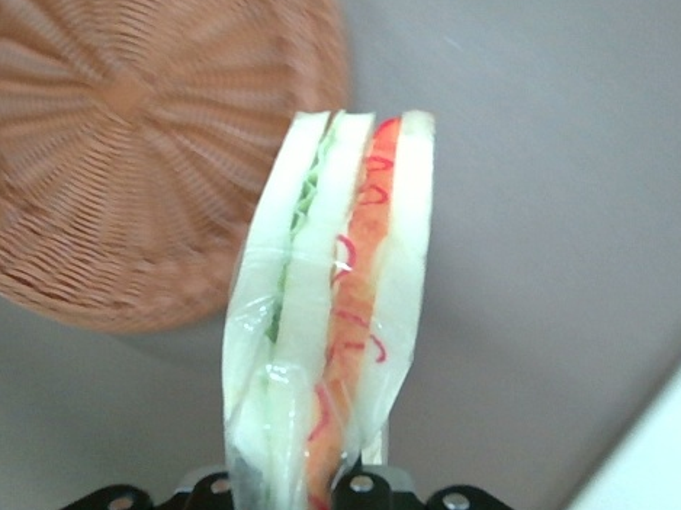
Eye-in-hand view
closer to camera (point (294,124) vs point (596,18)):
point (294,124)
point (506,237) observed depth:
37.1 centimeters
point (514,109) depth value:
35.6 centimeters
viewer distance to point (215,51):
35.9 centimeters
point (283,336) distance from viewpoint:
14.1 centimeters
